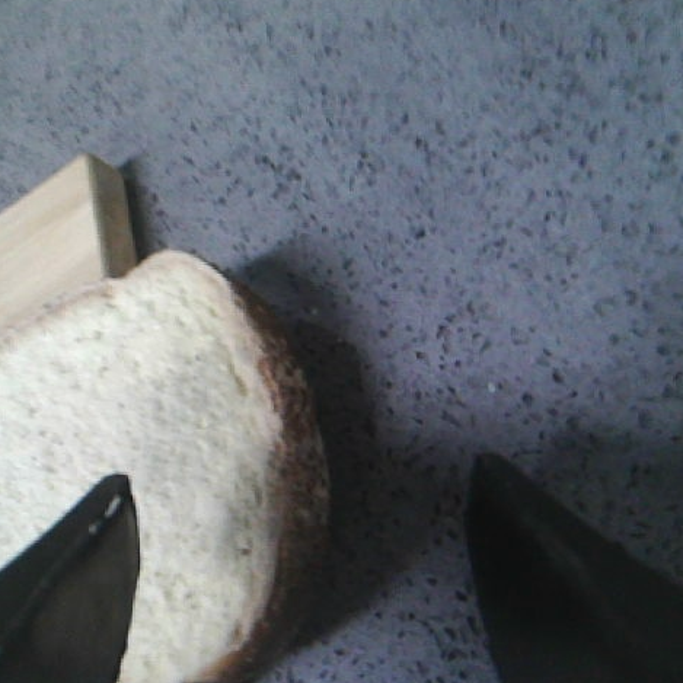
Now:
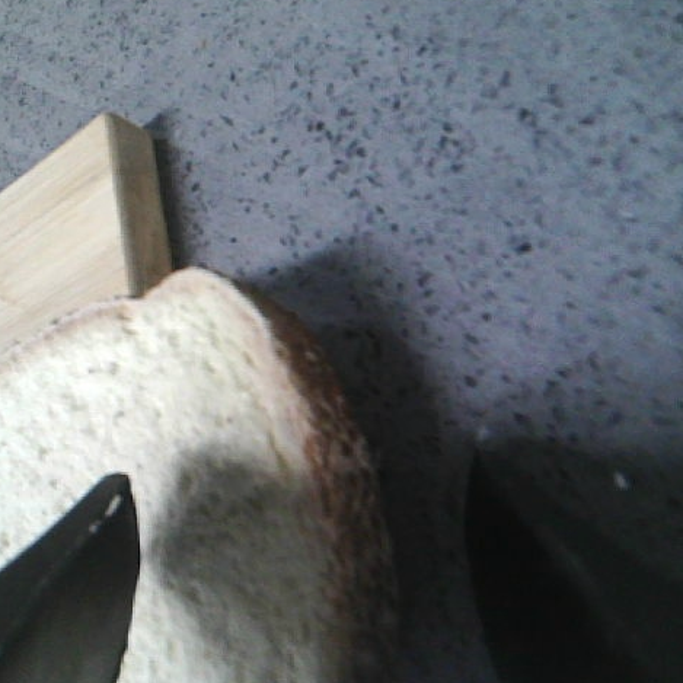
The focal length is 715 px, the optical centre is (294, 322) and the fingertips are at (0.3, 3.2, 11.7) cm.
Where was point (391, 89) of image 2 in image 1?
[320, 130]
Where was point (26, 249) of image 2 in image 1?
[9, 268]
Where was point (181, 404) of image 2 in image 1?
[157, 352]
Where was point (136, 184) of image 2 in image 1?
[110, 209]
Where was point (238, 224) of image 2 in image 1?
[197, 238]
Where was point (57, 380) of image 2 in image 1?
[47, 352]
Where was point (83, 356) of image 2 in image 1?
[71, 329]
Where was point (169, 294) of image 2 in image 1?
[147, 272]
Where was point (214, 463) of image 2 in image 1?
[184, 392]
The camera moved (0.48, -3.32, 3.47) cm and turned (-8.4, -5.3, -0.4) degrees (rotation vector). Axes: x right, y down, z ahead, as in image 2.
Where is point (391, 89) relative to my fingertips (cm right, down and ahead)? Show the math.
Match in image 1: (320, 130)
Lens distortion: small
Corrected for the turn = (320, 130) rotated by (8.4, 5.3, 0.4) degrees = (392, 10)
Shift in y = 10 - 89 = -79 px
Pixels from centre = 10 - 322 = -312 px
Depth = (focal length × move down - pixels from centre × move ahead) / shift = (715 × (-3.32) - (-312) × 3.47) / (-79) = (-2373.8 - (-1082.64)) / (-79) = -1291.16 / (-79) = 16.3 cm
Right of the camera = (x - centre x) × depth / focal length = (391 - 294) × 16.3 / 715 = 2.2 cm
Down from the camera = (y - centre y) × depth / focal length = (89 - 322) × 16.3 / 715 = -5.3 cm
From the fingertips = (right, down, depth) - fingertips = (2.2, -5.3, 16.3) - (0.3, 3.2, 11.7) = (1.9, -8.5, 4.6) cm
Between the fingers? no
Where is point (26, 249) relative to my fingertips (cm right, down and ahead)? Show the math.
Match in image 1: (9, 268)
Lens distortion: small
Corrected for the turn = (9, 268) rotated by (8.4, 5.3, 0.4) degrees = (79, 162)
Shift in y = 162 - 249 = -87 px
Pixels from centre = 162 - 322 = -160 px
Depth = (focal length × move down - pixels from centre × move ahead) / shift = (715 × (-3.32) - (-160) × 3.47) / (-87) = (-2373.8 - (-555.2)) / (-87) = -1818.6 / (-87) = 20.9 cm
Right of the camera = (x - centre x) × depth / focal length = (26 - 294) × 20.9 / 715 = -7.8 cm
Down from the camera = (y - centre y) × depth / focal length = (249 - 322) × 20.9 / 715 = -2.1 cm
From the fingertips = (right, down, depth) - fingertips = (-7.8, -2.1, 20.9) - (0.3, 3.2, 11.7) = (-8.1, -5.3, 9.2) cm
Between the fingers? no
